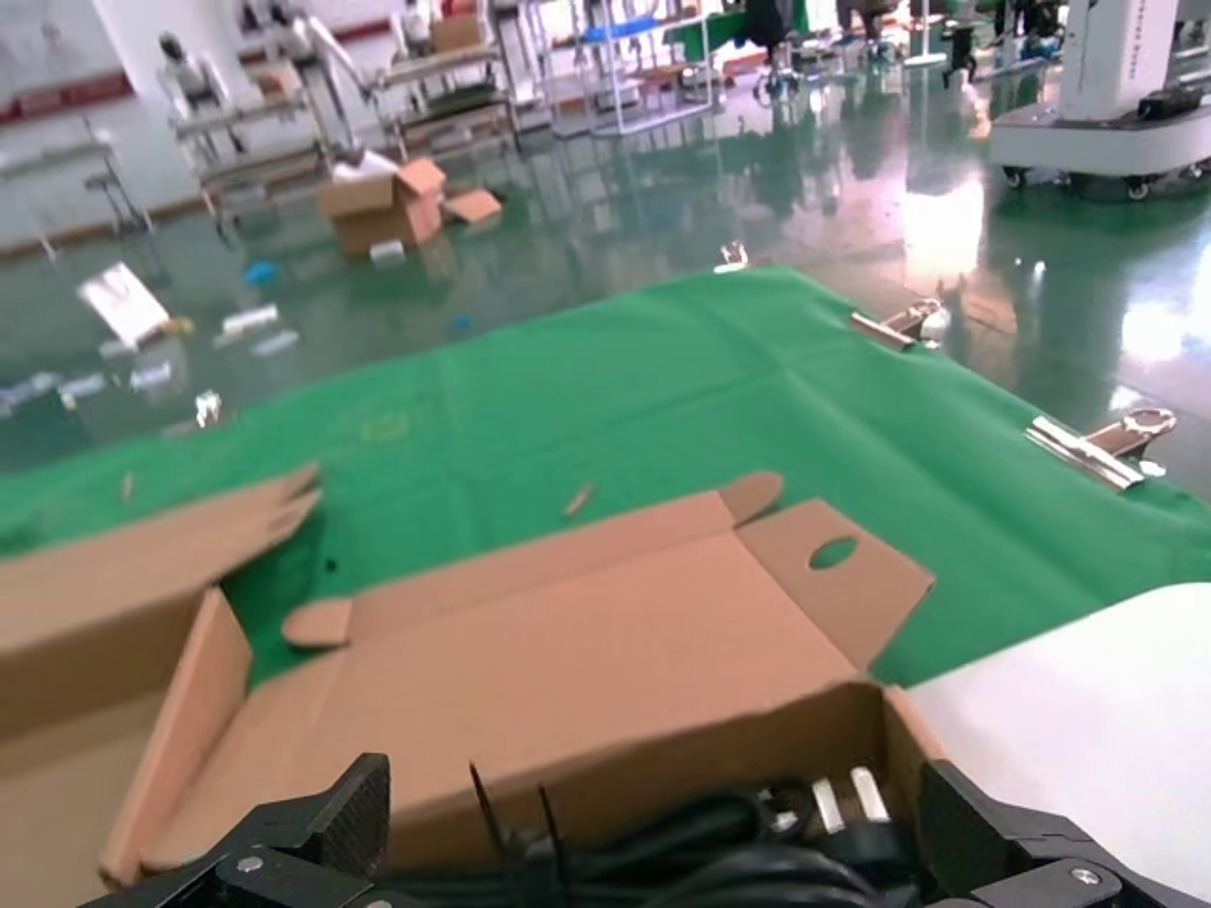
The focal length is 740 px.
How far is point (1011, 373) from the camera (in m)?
2.026
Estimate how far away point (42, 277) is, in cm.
547.8
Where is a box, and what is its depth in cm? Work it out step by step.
Location: (581, 661)
Edges: (158, 729), (895, 628)
Span in pixels = √((895 − 158)² + (729 − 628)²) = 744 px
Physical span ≈ 31.0 cm
Distance from the camera = focal length × physical span ÷ span in pixels = 740 × 31.0 ÷ 744 = 30.8 cm
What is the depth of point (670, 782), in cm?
26.4
